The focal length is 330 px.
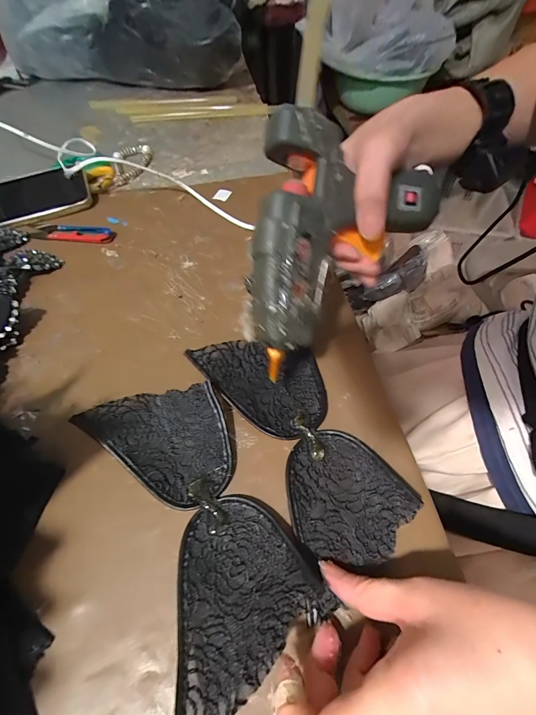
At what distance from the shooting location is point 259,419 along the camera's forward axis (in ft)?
0.88

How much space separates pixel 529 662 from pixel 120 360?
0.32 m

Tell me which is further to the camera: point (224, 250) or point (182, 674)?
point (224, 250)

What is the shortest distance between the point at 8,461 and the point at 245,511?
17.6cm

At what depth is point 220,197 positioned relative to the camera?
44.7 cm

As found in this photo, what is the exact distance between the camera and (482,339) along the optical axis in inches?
14.26

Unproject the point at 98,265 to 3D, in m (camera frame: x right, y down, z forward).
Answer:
(-0.195, -0.106, 0.382)

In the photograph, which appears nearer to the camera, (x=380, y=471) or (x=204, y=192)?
(x=380, y=471)

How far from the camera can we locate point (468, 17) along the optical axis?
968 mm

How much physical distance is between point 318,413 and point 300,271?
115 mm

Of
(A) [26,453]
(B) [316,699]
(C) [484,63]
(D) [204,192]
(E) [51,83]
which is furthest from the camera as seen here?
(C) [484,63]

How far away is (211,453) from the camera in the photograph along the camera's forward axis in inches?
10.03

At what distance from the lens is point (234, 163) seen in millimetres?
494

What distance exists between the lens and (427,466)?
34.3 cm

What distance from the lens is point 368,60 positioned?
88.9 centimetres

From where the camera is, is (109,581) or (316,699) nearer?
(316,699)

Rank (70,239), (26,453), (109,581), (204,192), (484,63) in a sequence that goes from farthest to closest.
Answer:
(484,63)
(204,192)
(70,239)
(26,453)
(109,581)

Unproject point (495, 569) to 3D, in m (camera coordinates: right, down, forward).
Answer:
(0.198, 0.184, 0.289)

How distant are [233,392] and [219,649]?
0.16 meters

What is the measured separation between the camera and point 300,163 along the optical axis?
0.23 metres

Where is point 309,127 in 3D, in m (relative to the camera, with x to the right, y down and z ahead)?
(0.027, -0.149, 0.215)

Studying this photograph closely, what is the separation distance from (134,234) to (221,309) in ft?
0.55

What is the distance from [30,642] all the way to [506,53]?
5.643 feet
